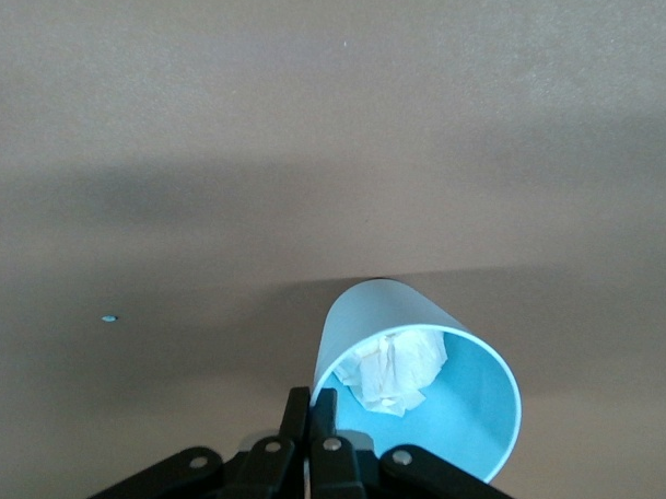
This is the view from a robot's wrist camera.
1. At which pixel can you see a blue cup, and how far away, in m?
[475, 422], 0.17 m
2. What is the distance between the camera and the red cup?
I can't spot any red cup.
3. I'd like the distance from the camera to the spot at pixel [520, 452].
about 0.24 m
